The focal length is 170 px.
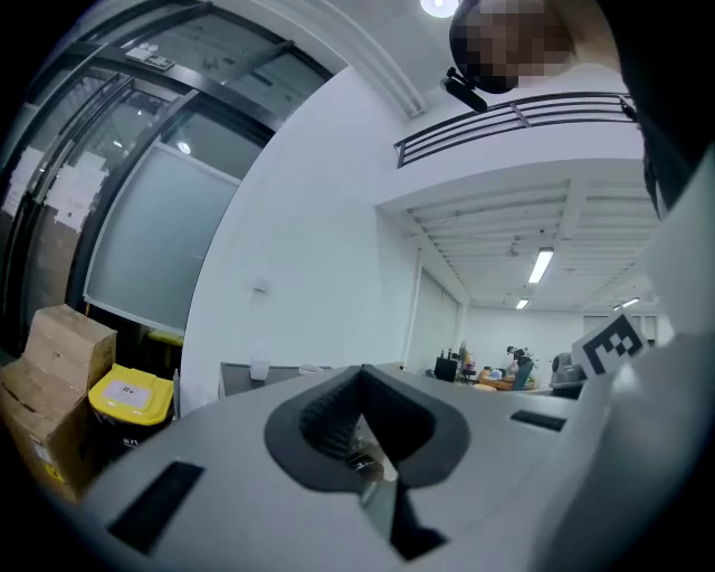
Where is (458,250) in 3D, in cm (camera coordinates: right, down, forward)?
(162.8, -57.0, 250.7)

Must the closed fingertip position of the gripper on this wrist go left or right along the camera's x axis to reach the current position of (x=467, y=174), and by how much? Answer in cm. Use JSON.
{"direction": "right", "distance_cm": 78.9}

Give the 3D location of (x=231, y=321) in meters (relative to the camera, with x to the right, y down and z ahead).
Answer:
(-0.711, 0.200, 0.801)

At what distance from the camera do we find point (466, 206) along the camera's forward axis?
1559 mm

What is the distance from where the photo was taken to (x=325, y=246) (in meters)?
1.241

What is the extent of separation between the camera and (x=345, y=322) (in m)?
1.398

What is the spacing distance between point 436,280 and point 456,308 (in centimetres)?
210.2

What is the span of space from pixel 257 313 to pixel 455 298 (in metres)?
4.848

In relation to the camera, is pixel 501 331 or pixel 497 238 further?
pixel 501 331

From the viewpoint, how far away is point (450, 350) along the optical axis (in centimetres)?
277.1

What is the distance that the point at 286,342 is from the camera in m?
1.033

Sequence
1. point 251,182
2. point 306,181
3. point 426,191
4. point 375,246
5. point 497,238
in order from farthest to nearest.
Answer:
point 497,238 → point 375,246 → point 426,191 → point 306,181 → point 251,182

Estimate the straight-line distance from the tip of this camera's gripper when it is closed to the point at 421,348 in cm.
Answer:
314.9

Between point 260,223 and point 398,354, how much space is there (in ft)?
6.609

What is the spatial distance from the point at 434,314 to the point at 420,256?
1.483 metres

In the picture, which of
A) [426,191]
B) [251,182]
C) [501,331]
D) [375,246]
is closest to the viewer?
[251,182]

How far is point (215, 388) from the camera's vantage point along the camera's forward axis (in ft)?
2.291

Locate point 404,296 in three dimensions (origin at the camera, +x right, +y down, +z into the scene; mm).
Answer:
(585, 143, 2115)

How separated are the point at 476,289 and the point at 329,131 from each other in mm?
4829

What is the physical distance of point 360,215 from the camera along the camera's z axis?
4.917 feet

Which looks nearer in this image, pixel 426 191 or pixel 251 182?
pixel 251 182

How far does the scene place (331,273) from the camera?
4.221 feet

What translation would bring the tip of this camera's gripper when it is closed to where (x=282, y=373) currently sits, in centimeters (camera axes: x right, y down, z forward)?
(-33.1, 31.7, 51.4)

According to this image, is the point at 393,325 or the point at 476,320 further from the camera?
the point at 476,320

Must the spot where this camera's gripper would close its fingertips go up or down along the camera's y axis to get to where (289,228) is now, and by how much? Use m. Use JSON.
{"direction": "up", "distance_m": 0.431}

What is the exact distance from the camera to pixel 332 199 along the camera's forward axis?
1.268 m

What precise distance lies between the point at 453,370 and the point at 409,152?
3276 millimetres
